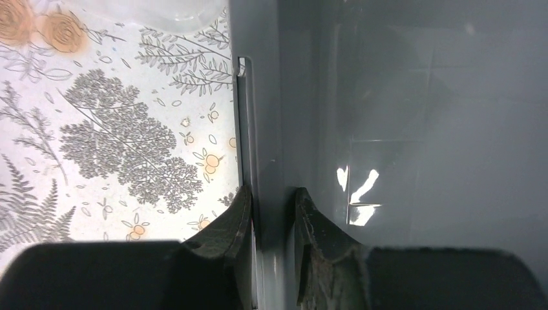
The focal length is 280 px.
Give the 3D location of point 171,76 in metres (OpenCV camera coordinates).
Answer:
(-0.079, -0.061, 0.209)

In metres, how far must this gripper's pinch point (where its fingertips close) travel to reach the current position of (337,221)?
0.101

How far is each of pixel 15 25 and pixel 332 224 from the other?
0.858 feet

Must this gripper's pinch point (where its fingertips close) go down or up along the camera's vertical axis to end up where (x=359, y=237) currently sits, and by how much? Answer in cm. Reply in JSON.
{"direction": "down", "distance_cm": 5.0}

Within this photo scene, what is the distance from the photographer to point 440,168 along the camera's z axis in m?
0.223

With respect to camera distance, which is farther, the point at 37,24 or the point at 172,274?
the point at 37,24

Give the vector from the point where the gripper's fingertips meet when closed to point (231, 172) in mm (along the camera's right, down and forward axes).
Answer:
(-37, -6, 81)

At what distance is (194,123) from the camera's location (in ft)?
0.717

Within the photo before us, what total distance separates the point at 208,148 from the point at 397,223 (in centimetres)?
17.0

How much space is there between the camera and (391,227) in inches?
9.30

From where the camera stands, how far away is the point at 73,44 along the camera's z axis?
20.3cm

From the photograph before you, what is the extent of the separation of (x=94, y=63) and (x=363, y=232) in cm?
25.1

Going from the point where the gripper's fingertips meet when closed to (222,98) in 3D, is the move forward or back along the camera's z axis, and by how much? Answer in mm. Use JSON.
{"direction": "forward", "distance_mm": 63}

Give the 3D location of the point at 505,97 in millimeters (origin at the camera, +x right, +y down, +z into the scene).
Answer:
(172, -46, 208)

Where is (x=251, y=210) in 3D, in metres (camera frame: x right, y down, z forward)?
(-0.011, 0.022, 0.119)

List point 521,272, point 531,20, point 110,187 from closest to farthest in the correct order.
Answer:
point 521,272 < point 531,20 < point 110,187

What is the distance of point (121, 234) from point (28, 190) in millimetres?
86

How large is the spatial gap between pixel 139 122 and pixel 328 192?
0.522ft

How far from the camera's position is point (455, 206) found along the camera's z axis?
233 millimetres

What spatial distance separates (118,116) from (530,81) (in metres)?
0.313

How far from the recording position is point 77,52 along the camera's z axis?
205 mm

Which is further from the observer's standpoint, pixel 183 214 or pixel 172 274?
pixel 183 214

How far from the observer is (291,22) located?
181mm

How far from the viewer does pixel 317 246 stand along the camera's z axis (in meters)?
0.072

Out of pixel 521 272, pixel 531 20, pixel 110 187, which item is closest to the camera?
pixel 521 272

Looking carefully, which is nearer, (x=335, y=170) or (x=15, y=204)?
(x=335, y=170)

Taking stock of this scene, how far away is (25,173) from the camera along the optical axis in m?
0.234
